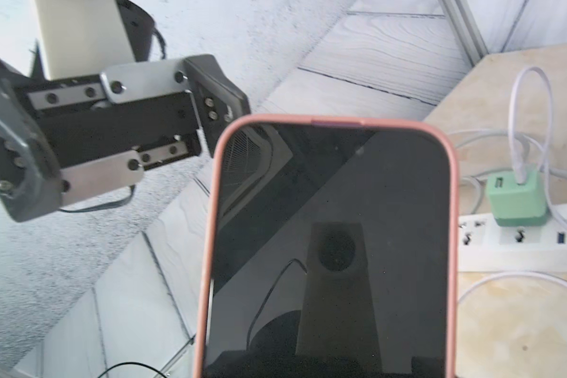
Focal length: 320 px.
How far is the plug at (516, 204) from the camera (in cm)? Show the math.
True size ≈ 4.8 cm
Endpoints: (512, 171), (519, 225)
Apparent size = √((519 - 512)² + (225 - 171)²) = 54 px
Distance = focal length × true size / apparent size = 320 × 4.8 / 54 = 28.4 cm
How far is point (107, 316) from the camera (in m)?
0.580
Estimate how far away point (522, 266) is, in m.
0.301
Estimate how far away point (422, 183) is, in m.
0.088
